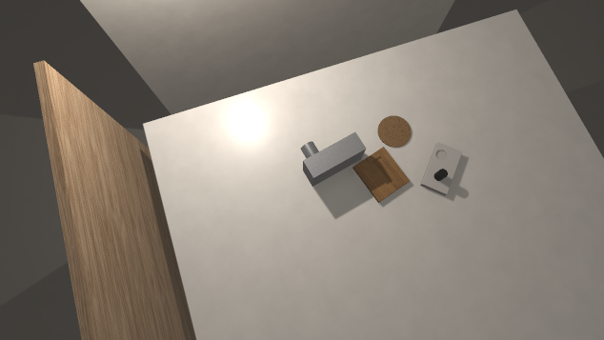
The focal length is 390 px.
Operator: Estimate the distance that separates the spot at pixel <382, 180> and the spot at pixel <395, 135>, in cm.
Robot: 14 centimetres.
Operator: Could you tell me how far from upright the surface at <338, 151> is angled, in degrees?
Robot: 90°.
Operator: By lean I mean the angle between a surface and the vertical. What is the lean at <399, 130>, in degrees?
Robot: 90°.
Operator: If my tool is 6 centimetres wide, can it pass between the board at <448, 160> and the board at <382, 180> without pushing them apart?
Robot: No.
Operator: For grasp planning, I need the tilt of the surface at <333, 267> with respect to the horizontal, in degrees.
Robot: 0°.
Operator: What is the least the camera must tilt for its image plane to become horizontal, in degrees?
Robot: 15°.
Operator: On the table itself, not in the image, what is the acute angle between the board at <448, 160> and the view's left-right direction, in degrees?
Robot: 65°.
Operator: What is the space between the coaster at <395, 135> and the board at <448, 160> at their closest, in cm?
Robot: 7 centimetres.
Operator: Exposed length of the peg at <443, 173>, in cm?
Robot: 3 centimetres.
